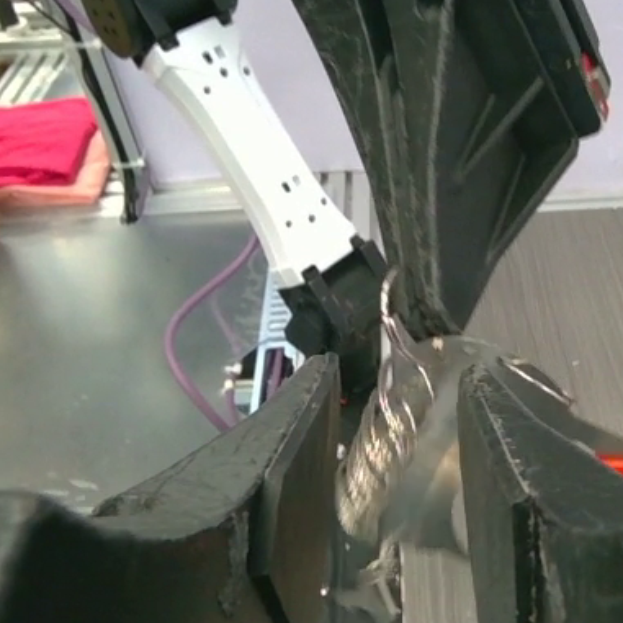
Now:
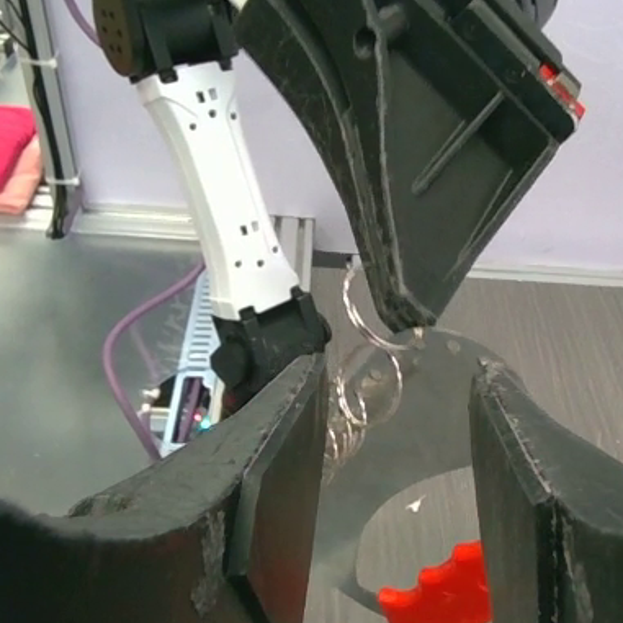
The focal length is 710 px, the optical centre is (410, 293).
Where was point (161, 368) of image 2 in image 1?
[241, 342]
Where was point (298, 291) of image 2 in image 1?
[358, 241]
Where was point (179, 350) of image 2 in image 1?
[258, 322]
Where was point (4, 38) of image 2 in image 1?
[60, 31]
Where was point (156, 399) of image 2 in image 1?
[238, 374]
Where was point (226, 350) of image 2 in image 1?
[299, 319]
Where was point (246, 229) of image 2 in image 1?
[288, 186]
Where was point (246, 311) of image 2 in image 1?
[308, 271]
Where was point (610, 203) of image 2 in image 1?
out of view
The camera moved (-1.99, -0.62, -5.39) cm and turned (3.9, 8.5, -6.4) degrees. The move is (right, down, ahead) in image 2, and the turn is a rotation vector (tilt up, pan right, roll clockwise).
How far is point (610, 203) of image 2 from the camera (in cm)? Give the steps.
Match in image 1: out of view, so can't triangulate
Estimated depth ~ 92.8 cm
